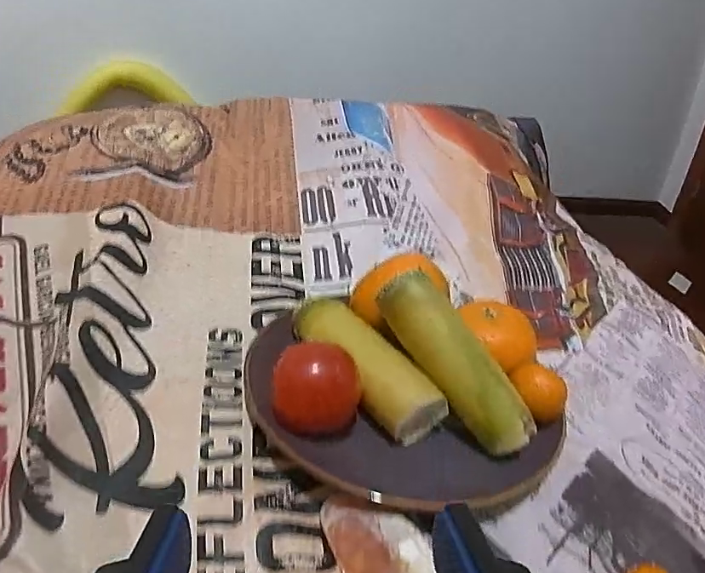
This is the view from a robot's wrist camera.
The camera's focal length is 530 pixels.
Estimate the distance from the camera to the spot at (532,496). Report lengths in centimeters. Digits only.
26.3
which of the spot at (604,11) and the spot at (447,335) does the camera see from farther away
spot at (604,11)
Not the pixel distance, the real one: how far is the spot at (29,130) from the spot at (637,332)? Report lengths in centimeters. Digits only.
65.5
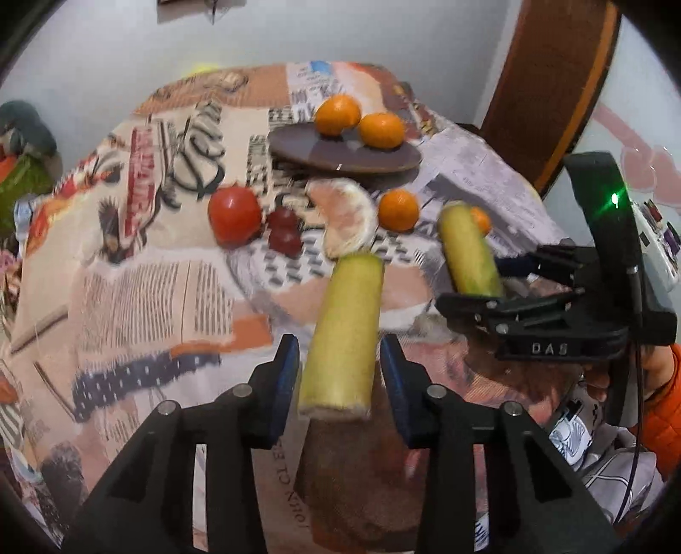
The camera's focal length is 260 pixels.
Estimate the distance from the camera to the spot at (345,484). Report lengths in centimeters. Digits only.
10.1
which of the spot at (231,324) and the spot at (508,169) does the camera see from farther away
spot at (508,169)
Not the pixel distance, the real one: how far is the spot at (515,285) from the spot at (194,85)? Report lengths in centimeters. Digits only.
62.2
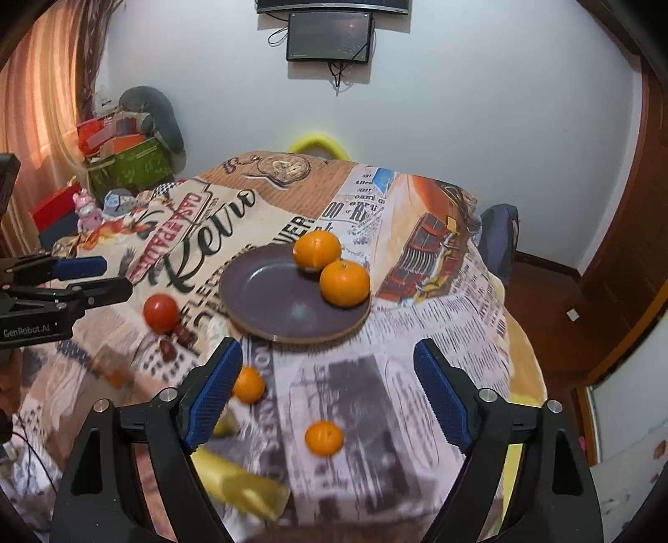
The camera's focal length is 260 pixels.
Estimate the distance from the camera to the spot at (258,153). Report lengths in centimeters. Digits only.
61.8
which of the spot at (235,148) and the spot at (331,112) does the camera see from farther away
spot at (235,148)
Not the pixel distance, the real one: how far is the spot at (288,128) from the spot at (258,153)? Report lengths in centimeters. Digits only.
73.9
